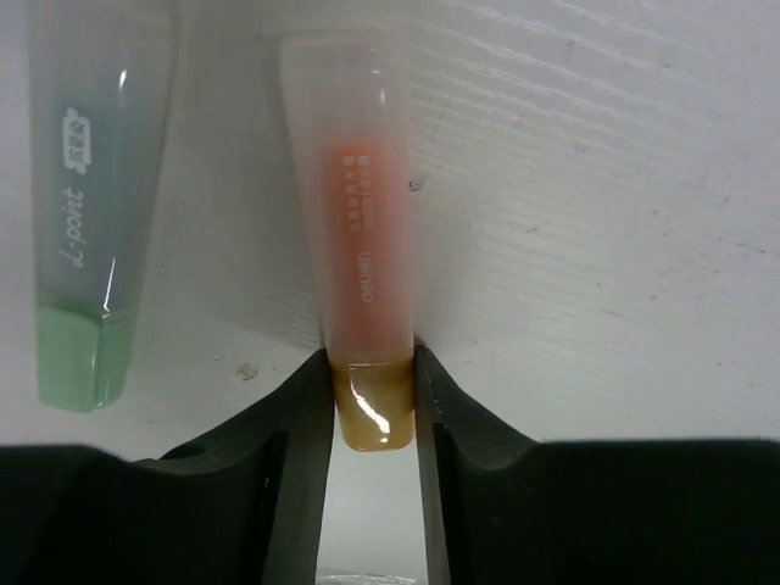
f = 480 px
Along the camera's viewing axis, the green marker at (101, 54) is 9 centimeters out.
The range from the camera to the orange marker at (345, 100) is 10 centimeters.
